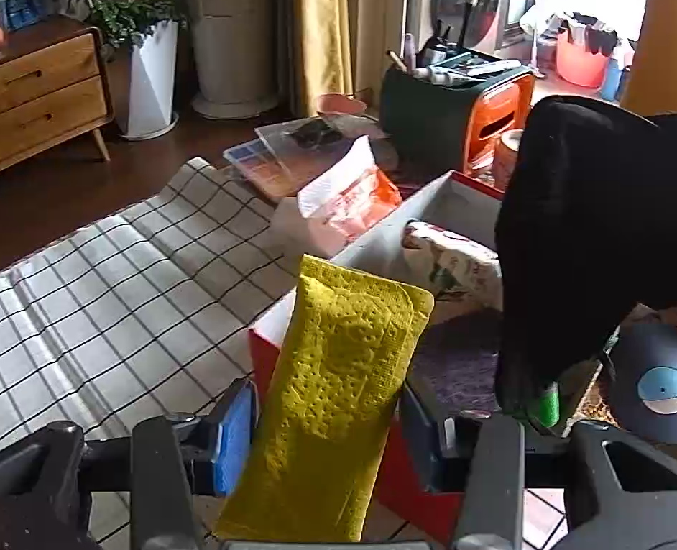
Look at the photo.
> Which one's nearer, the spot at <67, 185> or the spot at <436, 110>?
the spot at <436, 110>
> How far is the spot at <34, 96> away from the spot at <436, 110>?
~126 cm
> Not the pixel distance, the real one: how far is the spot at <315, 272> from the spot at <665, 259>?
~14 cm
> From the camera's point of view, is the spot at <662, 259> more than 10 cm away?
yep
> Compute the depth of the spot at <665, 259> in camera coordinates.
~18 cm
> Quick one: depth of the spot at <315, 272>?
~14 cm
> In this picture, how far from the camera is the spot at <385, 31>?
~167 cm
